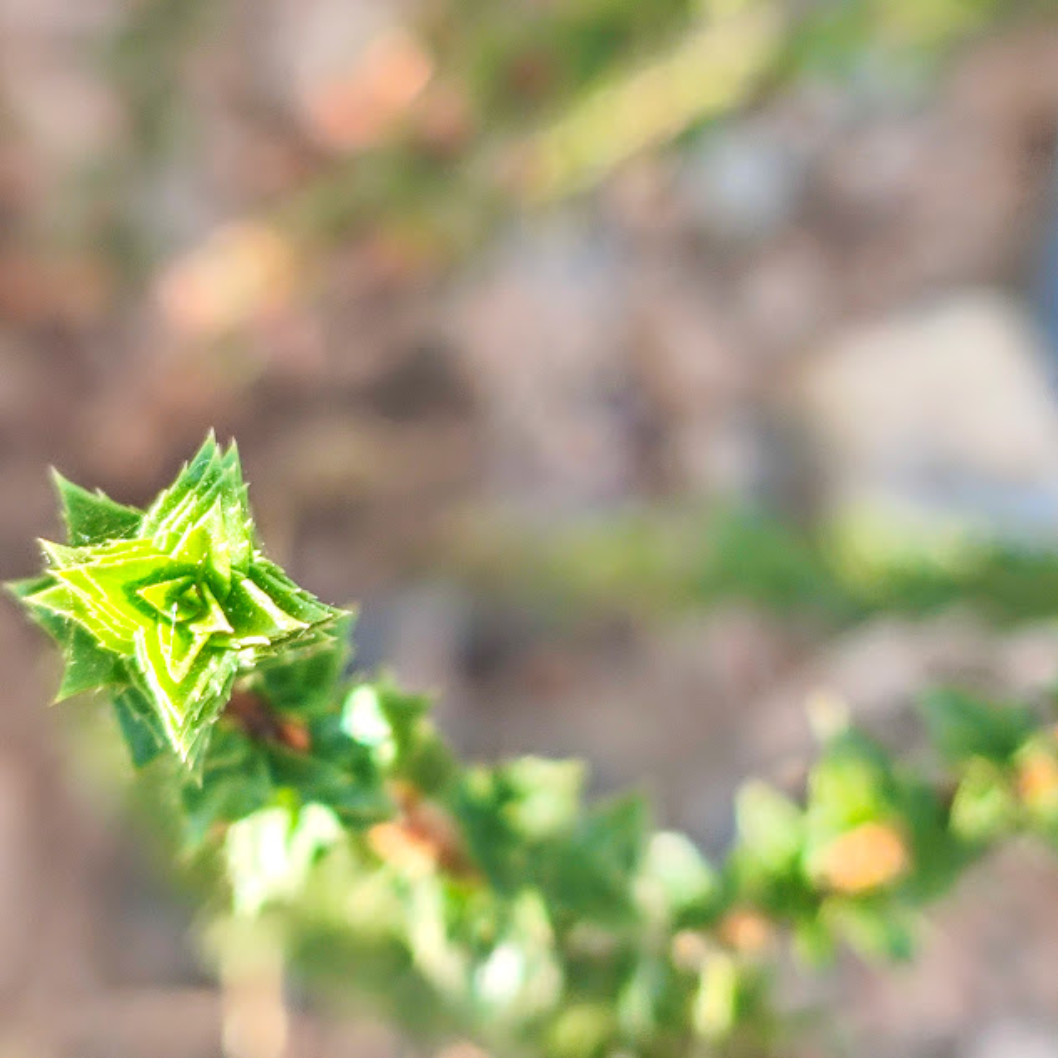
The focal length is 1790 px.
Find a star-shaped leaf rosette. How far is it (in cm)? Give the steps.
Pixel: (169, 600)
Opposite edges: (55, 483), (283, 657)
Size in pixels = √((283 − 55)² + (657 − 483)²) = 287 px
True size ≈ 1.2 cm
Depth = focal length × true size ÷ size in pixels = 1790 × 1.2 ÷ 287 = 7.5 cm
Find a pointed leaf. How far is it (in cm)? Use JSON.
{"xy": [94, 513], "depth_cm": 8.1}
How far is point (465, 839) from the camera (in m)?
0.106
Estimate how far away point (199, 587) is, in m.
0.078
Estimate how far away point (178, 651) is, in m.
0.077
